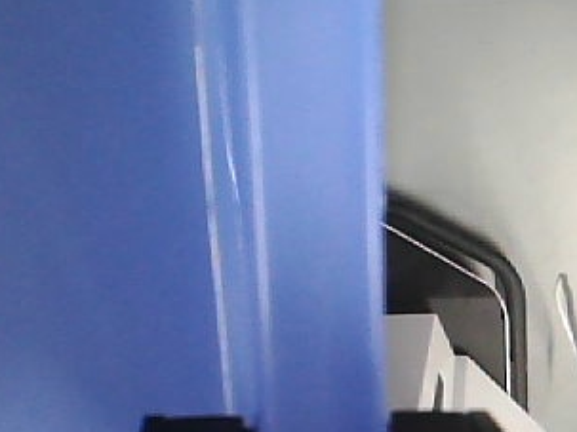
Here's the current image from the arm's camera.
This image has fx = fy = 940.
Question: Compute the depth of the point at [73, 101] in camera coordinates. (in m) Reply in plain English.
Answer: From where the picture was taken, the point at [73, 101] is about 0.157 metres away.

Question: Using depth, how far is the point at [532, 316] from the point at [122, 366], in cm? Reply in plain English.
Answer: The actual distance between the point at [532, 316] and the point at [122, 366] is close to 125.6 centimetres.

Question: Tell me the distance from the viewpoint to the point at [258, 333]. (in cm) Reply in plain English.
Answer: In camera coordinates, the point at [258, 333] has a depth of 10.6 centimetres.

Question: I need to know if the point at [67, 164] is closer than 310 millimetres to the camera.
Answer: Yes.

